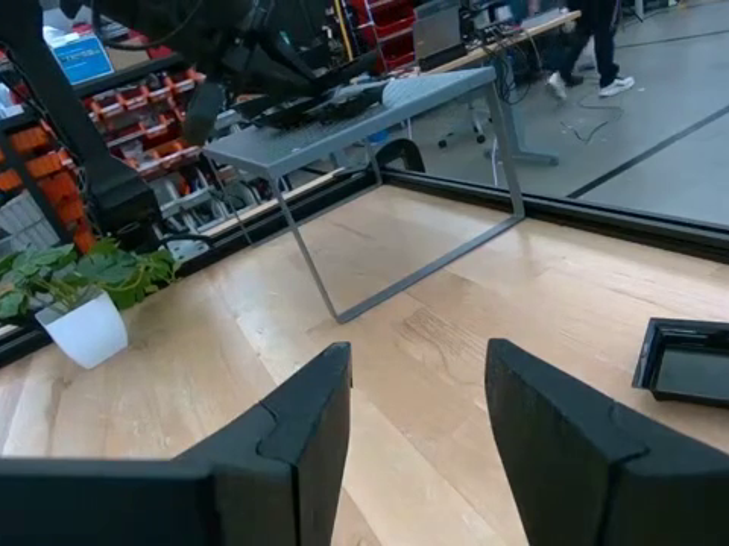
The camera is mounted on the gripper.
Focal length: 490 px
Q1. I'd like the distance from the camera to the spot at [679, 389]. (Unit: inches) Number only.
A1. 10.1

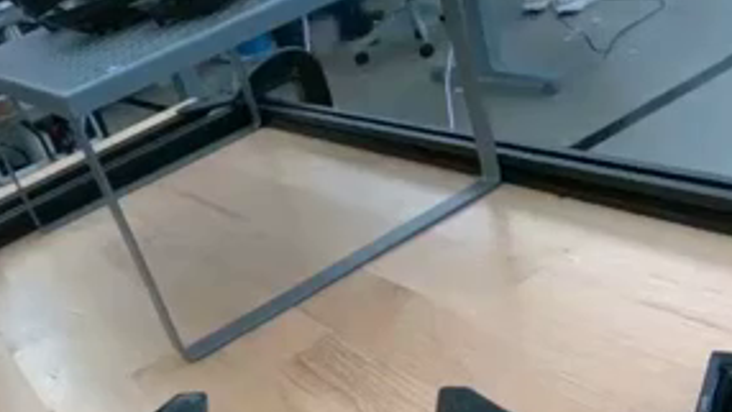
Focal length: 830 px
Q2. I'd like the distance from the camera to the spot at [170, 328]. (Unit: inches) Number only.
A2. 16.5

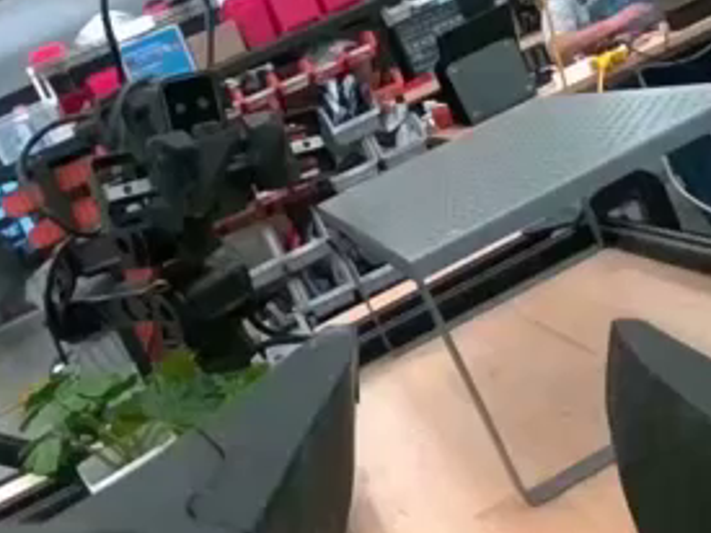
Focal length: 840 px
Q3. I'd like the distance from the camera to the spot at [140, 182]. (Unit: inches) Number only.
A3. 22.3

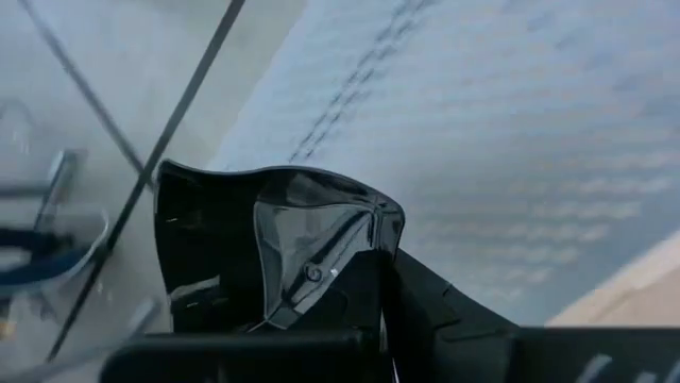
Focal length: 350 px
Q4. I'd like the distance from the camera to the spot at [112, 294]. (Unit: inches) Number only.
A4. 77.5

